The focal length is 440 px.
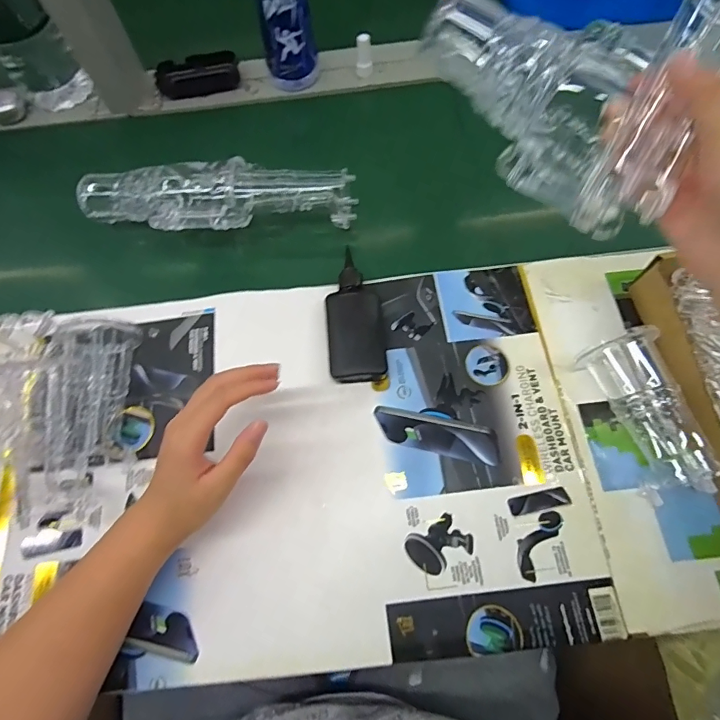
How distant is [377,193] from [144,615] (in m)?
0.815

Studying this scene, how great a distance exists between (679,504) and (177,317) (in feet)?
1.601

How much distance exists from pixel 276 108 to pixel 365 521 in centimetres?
69.7

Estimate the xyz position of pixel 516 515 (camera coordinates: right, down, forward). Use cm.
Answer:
(13.2, 13.1, 38.3)

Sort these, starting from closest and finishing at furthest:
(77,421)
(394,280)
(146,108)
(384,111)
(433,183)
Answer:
(77,421), (394,280), (146,108), (384,111), (433,183)

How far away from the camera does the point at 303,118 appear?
0.775 metres

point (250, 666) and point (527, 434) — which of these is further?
point (527, 434)

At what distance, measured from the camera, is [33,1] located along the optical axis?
18.12 inches

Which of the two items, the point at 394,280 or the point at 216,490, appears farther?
the point at 394,280

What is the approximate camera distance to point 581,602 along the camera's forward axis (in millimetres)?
361

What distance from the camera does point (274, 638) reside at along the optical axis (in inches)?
14.19

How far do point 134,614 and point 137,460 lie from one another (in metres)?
0.124

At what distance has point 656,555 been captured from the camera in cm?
37.1

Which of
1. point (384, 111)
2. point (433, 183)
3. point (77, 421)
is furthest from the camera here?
point (433, 183)

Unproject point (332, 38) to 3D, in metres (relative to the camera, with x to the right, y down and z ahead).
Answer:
(-0.052, -0.598, 0.796)

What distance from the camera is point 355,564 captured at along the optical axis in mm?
379

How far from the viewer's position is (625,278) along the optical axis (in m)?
0.458

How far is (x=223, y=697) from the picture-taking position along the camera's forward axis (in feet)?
1.465

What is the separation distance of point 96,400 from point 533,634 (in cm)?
41.0

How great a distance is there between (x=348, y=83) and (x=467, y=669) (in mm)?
715

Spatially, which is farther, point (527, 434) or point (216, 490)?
point (527, 434)

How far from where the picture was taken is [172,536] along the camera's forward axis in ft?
1.055

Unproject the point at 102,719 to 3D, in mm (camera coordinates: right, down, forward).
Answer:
(-257, 357, 447)
